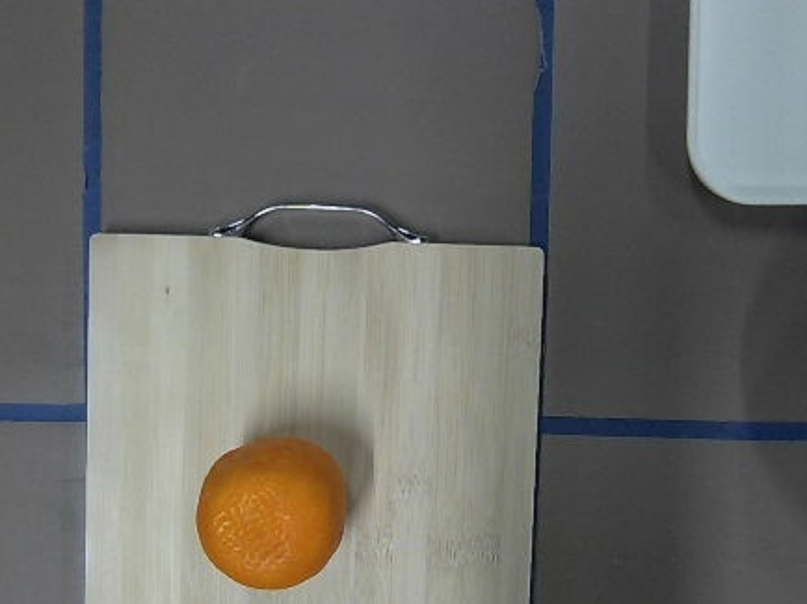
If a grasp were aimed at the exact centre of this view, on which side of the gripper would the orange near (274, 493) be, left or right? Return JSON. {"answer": "left"}
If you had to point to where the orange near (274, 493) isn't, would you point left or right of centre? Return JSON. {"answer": "right"}
